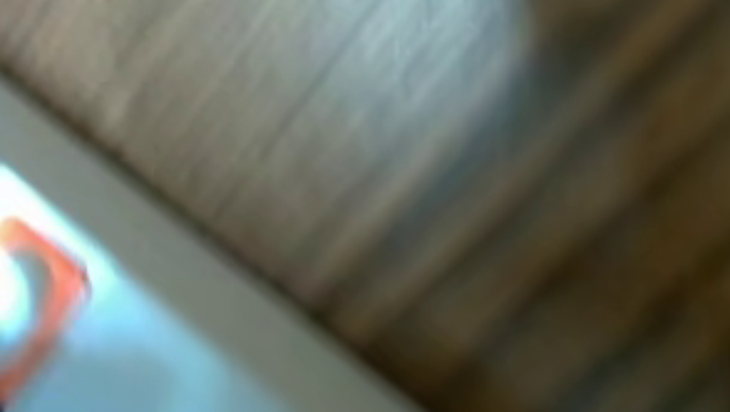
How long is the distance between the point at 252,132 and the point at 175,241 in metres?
0.02

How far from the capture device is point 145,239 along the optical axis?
109mm

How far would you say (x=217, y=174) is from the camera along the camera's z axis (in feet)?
0.38

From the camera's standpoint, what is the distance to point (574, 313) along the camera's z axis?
10.5 centimetres

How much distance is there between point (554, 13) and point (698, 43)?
17mm

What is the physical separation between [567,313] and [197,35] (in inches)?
2.45

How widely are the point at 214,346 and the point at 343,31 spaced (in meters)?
0.04

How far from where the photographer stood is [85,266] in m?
0.10

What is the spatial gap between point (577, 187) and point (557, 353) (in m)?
0.02

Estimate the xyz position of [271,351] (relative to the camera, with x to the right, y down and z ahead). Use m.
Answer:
(-0.012, 0.018, 0.106)

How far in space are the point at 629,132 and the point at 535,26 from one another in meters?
0.02

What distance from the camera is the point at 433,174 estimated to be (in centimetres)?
10.6

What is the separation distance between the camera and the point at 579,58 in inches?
3.79

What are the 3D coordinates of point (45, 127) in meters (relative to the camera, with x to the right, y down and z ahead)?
(-0.046, -0.011, 0.116)

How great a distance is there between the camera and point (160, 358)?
0.10 meters

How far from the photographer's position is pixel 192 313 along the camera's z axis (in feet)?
0.34

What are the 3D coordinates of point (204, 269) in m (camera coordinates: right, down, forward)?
(-0.022, 0.008, 0.111)

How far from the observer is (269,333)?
0.11 m
